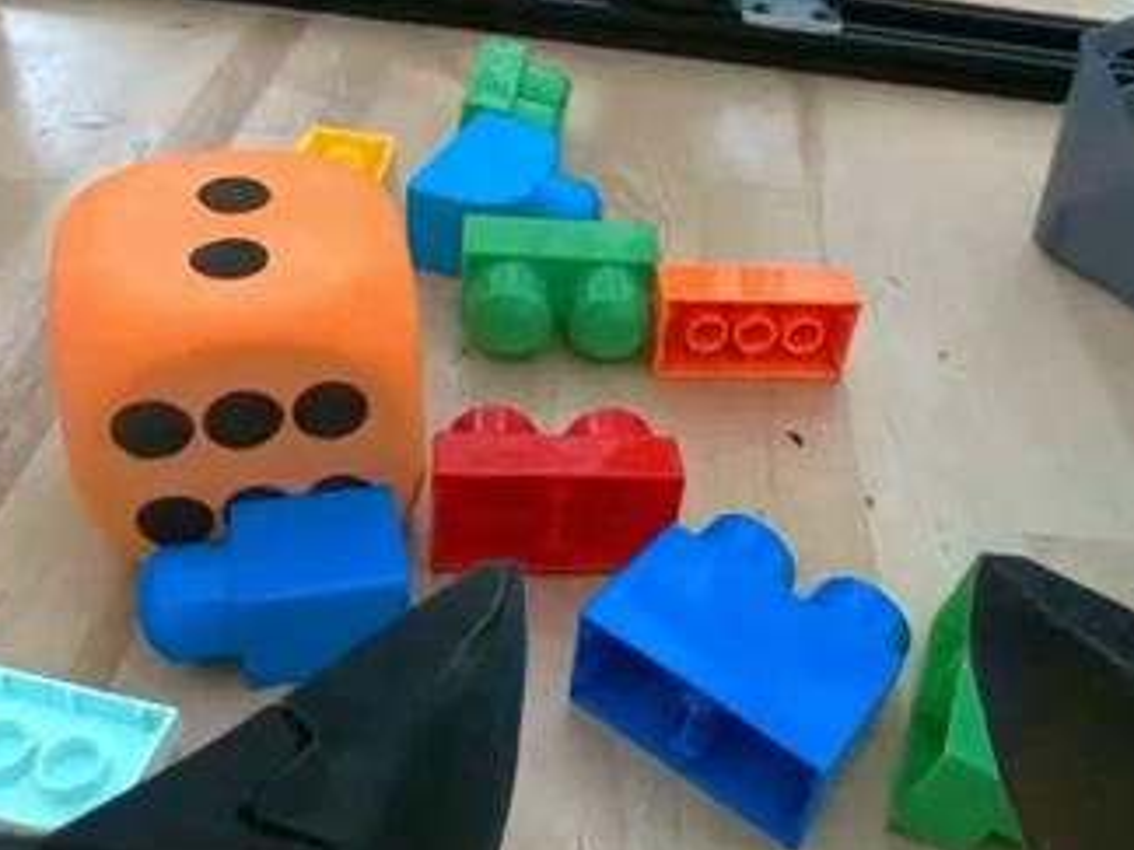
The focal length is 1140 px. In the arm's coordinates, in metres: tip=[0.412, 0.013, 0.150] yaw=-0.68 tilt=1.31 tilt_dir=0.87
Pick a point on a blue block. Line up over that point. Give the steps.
Blue block: pixel (733, 662)
Spot straight below the gripper: below the picture
Error right in the picture ≈ 0.022 m
Error up in the picture ≈ 0.089 m
Picture right, in the arm's axes = (cos(yaw), sin(yaw)) = (cos(-0.68), sin(-0.68)) = (0.778, -0.629)
Picture up, in the arm's axes = (-sin(yaw), cos(yaw)) = (0.629, 0.778)
Move = error right × picture right + error up × picture up = 0.022 × (0.778, -0.629) + 0.089 × (0.629, 0.778) = (0.073, 0.055) m
Target = tip + move = (0.412, 0.013) + (0.073, 0.055) = (0.485, 0.068) m
Distance to move = √(0.073² + 0.055²) = 0.091 m
Lined up before moving (within 0.02 m)? 0.091 ≥ 0.02, so no
